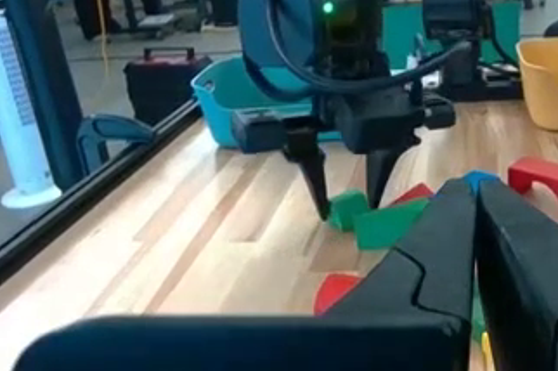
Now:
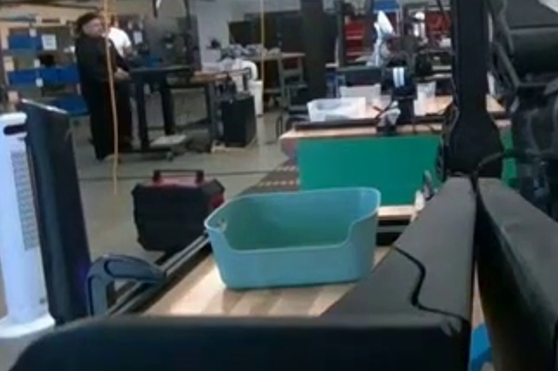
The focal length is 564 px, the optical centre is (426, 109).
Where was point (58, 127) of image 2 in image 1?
[36, 0]
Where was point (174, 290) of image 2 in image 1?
[166, 149]
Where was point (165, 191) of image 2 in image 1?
[157, 69]
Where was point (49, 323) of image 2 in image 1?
[56, 194]
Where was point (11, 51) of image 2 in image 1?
out of view
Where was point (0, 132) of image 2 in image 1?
out of view
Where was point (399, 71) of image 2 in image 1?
out of view
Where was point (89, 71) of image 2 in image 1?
out of view
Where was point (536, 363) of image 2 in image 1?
on the gripper
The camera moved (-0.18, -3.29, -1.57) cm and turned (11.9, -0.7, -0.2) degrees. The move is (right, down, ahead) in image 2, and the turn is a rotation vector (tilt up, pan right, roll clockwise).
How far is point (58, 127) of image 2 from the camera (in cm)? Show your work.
Same point in image 1: (36, 0)
Lens distortion: small
Corrected for the turn = (36, 0) rotated by (-11.9, 0.7, 0.2) degrees = (53, 118)
Disparity in y = 118 - 127 = -9 px, too small to triangulate
Depth by eye ≈ 195.9 cm
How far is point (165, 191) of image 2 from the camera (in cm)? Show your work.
Same point in image 1: (157, 69)
Lens distortion: small
Corrected for the turn = (157, 69) rotated by (-11.9, 0.7, 0.2) degrees = (164, 186)
Disparity in y = 186 - 191 = -5 px, too small to triangulate
Depth by eye ≈ 320.2 cm
